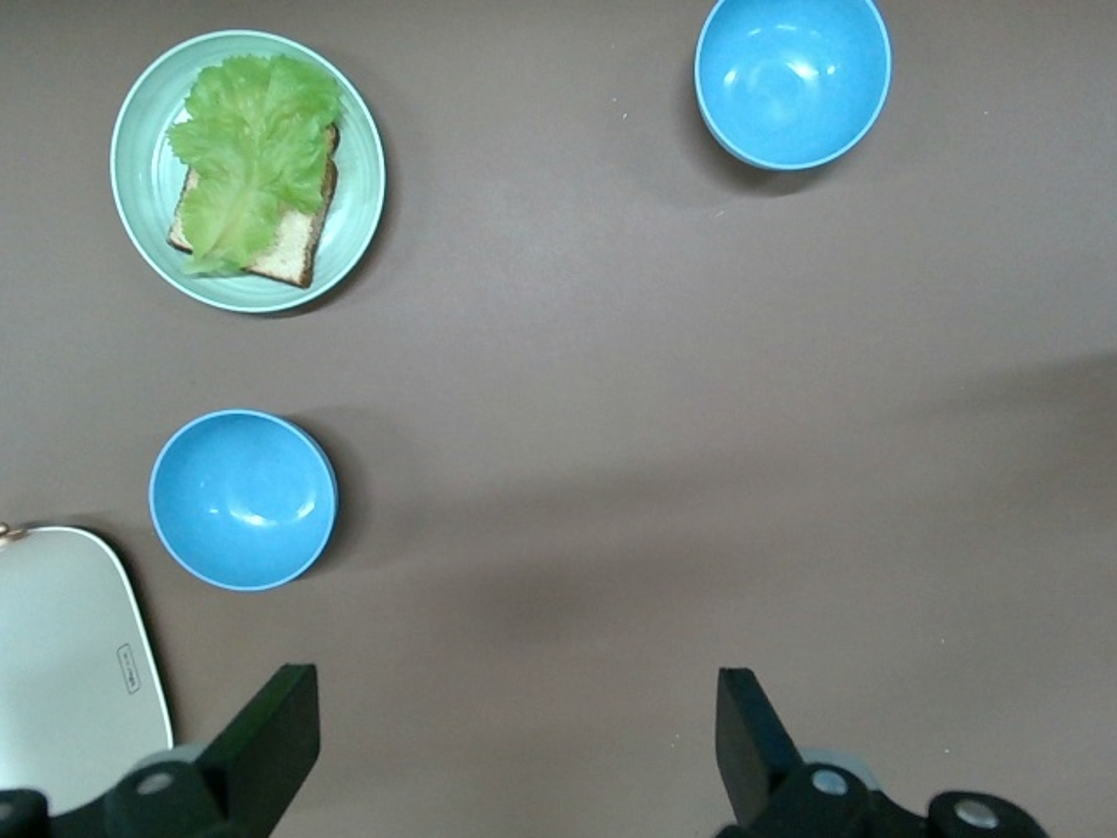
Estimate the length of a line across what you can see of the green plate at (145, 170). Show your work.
True size ≈ 19.4 cm
Edges: (110, 171), (384, 171)
Size in the image = 384 − 110 = 274 px
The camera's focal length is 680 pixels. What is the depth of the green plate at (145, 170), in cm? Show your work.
Depth = focal length × true size / size in the image = 680 × 19.4 / 274 = 48.1 cm
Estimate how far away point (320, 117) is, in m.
0.481
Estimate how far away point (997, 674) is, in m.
0.560
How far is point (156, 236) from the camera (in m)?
0.498
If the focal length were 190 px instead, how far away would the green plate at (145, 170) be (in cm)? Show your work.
Depth = focal length × true size / size in the image = 190 × 19.4 / 274 = 13.5 cm
